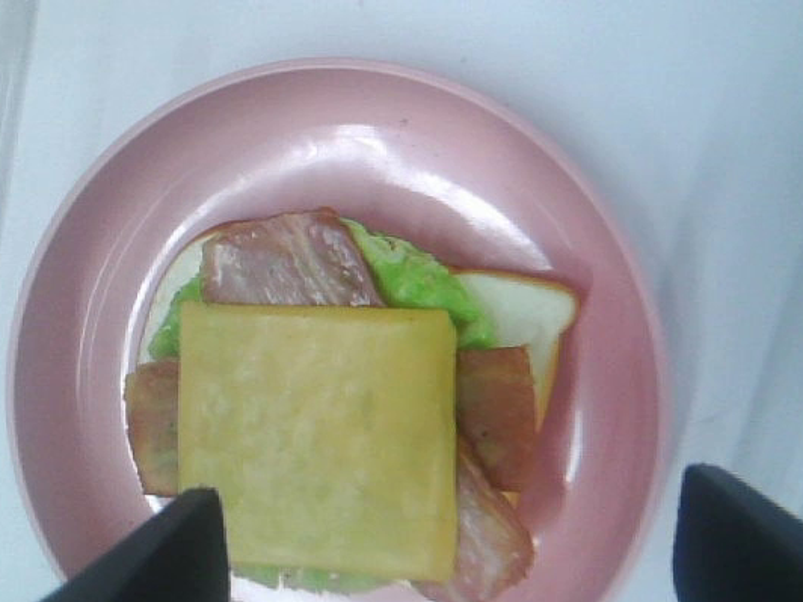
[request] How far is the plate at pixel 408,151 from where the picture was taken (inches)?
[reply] About 9.4 in.
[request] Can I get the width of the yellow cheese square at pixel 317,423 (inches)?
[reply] Just about 3.4 in.
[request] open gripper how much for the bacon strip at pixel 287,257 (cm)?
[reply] My estimate is 2.7 cm.
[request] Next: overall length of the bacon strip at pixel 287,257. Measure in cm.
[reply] I'd put the bacon strip at pixel 287,257 at 4.9 cm.
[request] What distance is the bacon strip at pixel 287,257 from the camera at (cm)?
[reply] Roughly 22.2 cm.
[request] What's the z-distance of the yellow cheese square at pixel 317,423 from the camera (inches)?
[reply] That's 8.6 in.
